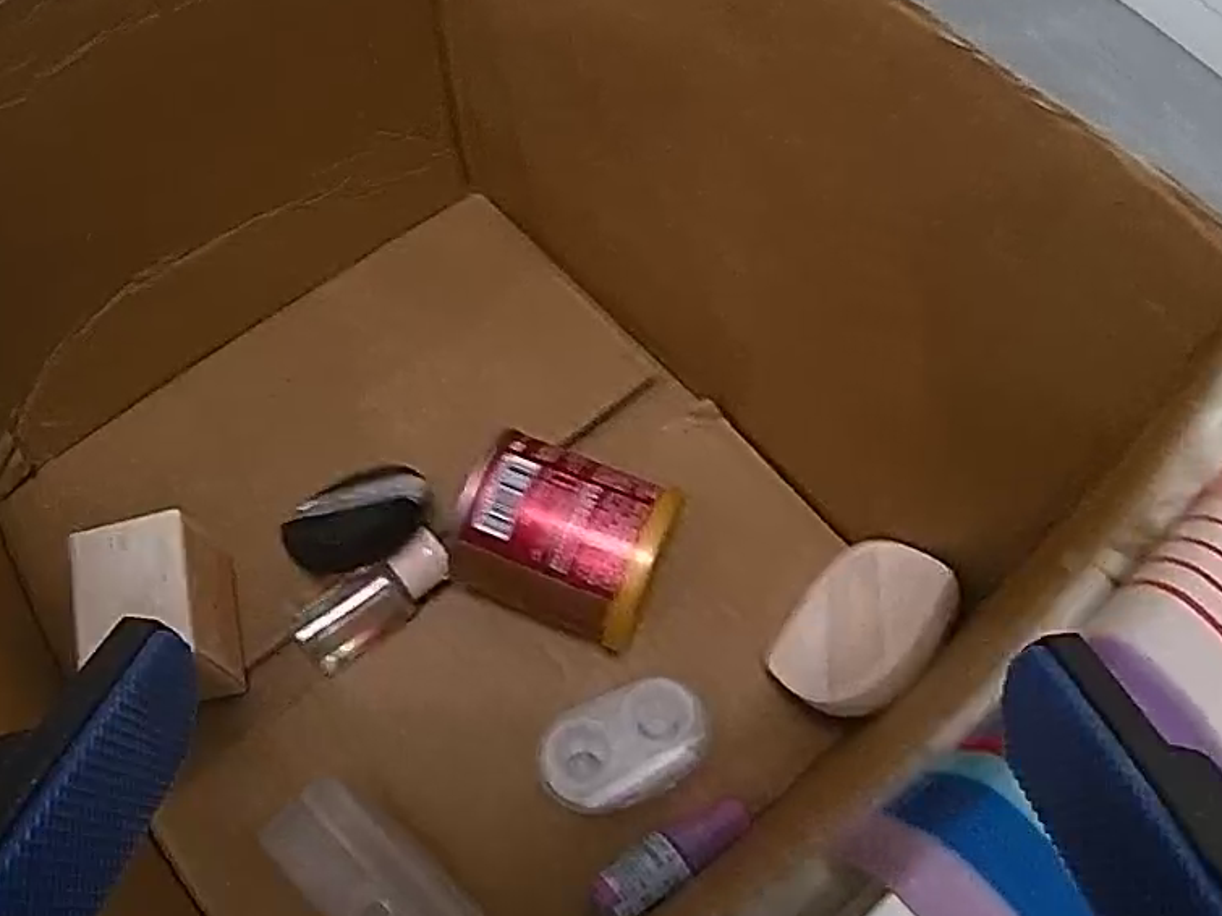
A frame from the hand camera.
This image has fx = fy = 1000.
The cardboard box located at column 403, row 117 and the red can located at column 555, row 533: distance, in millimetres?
Around 194 millimetres.

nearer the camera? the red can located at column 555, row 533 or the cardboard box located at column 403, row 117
Should be the red can.

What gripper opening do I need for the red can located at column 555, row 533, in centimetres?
It's about 6.3 centimetres across.

